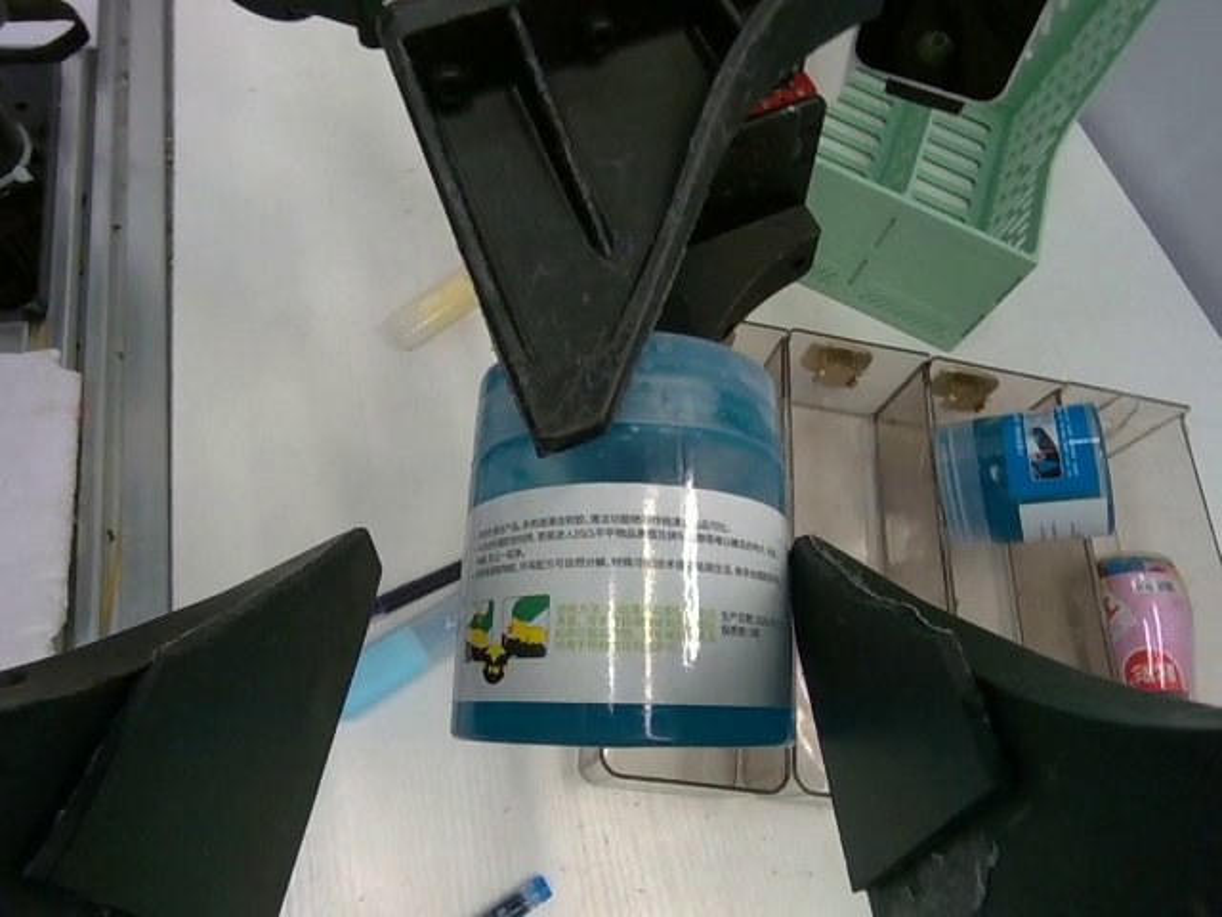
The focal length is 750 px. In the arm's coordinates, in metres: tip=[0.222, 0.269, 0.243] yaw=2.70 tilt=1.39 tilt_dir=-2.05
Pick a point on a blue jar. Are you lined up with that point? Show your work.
Blue jar: at (625, 600)
Spot straight below the gripper: (501, 735)
Error right in the picture ≈ 0.003 m
Error up in the picture ≈ -0.018 m (measured parallel to the ground, though from here the point appears above the landing spot)
Picture right, in the arm's axes = (cos(yaw), sin(yaw)) = (cos(2.70), sin(2.70)) = (-0.904, 0.427)
Picture up, in the arm's axes = (-sin(yaw), cos(yaw)) = (-0.427, -0.904)
Move = error right × picture right + error up × picture up = 0.003 × (-0.904, 0.427) + (-0.018) × (-0.427, -0.904) = (0.005, 0.018) m
Target = tip + move = (0.222, 0.269) + (0.005, 0.018) = (0.227, 0.287) m
Length of the move = √(0.005² + 0.018²) = 0.019 m
Lined up (within 0.02 m)? 0.019 < 0.02, so yes
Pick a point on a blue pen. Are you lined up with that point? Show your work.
Blue pen: at (405, 654)
Spot straight below the gripper: (501, 735)
Error right in the picture ≈ -0.045 m
Error up in the picture ≈ 0.031 m
Picture right, in the arm's axes = (cos(yaw), sin(yaw)) = (cos(2.70), sin(2.70)) = (-0.904, 0.427)
Picture up, in the arm's axes = (-sin(yaw), cos(yaw)) = (-0.427, -0.904)
Move = error right × picture right + error up × picture up = -0.045 × (-0.904, 0.427) + 0.031 × (-0.427, -0.904) = (0.027, -0.047) m
Target = tip + move = (0.222, 0.269) + (0.027, -0.047) = (0.249, 0.222) m
Length of the move = √(0.027² + (-0.047)²) = 0.054 m
Lined up (within 0.02 m)? 0.054 ≥ 0.02, so no
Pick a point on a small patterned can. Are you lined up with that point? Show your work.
Small patterned can: at (1148, 610)
Spot straight below the gripper: (501, 735)
Error right in the picture ≈ 0.323 m
Error up in the picture ≈ 0.064 m
Picture right, in the arm's axes = (cos(yaw), sin(yaw)) = (cos(2.70), sin(2.70)) = (-0.904, 0.427)
Picture up, in the arm's axes = (-sin(yaw), cos(yaw)) = (-0.427, -0.904)
Move = error right × picture right + error up × picture up = 0.323 × (-0.904, 0.427) + 0.064 × (-0.427, -0.904) = (-0.319, 0.080) m
Target = tip + move = (0.222, 0.269) + (-0.319, 0.080) = (-0.097, 0.349) m
Length of the move = √((-0.319)² + 0.080²) = 0.329 m
Lined up (within 0.02 m)? 0.329 ≥ 0.02, so no
